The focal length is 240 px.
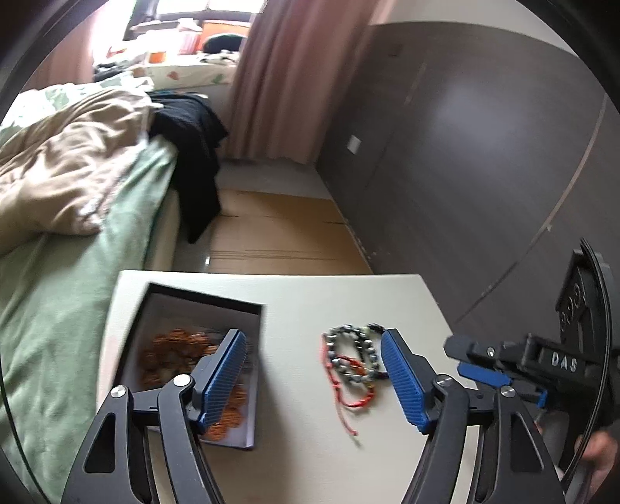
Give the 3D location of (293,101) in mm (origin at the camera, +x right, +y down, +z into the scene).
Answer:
(-113, -1012, 1178)

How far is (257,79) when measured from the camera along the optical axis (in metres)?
0.985

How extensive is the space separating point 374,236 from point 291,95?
0.977 m

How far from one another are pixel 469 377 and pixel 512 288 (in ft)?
1.528

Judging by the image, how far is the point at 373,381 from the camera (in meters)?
0.228

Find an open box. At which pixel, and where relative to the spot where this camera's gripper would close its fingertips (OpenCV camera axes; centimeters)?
[201, 310], offset (-9.5, 0.1, 5.8)

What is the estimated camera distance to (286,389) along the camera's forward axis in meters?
0.200

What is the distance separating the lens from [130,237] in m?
0.278

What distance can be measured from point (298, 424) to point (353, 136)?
1.336 m

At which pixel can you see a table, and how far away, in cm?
(341, 298), 29.5 cm

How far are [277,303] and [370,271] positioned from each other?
0.836 meters

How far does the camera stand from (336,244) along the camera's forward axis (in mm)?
1103

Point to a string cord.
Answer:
(343, 403)

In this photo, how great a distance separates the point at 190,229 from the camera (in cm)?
84.4

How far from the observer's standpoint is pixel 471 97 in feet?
1.618

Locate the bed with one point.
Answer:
[77,240]

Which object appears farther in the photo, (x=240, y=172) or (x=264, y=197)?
(x=240, y=172)

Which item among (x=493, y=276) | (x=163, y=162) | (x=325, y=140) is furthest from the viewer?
(x=325, y=140)

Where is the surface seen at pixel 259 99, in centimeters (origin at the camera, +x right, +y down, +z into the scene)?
(-29.8, -97.0, 108.9)

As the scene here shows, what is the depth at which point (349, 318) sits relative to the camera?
27.7cm

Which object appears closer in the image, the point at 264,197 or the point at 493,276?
the point at 493,276
